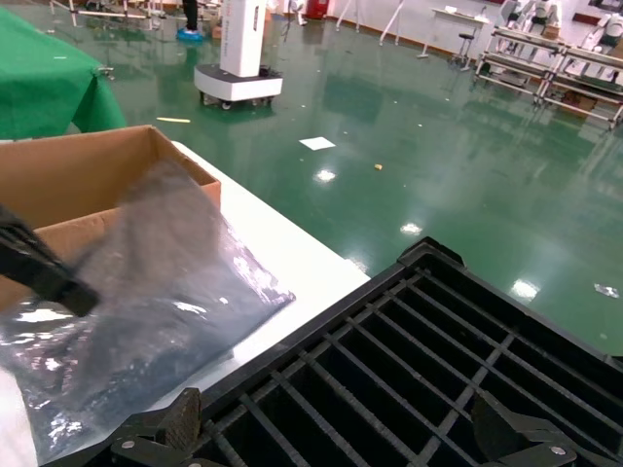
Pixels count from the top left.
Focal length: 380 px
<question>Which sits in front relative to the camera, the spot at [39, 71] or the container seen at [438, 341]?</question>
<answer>Should be the container seen at [438, 341].</answer>
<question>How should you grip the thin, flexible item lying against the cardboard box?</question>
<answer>Pinch an edge gently and lift slowly.</answer>
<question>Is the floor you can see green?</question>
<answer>Yes, it's a shiny green.</answer>
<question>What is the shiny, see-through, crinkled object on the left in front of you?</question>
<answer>It is a translucent plastic bag.</answer>
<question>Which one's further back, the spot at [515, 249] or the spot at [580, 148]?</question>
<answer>It would be the spot at [580, 148].</answer>
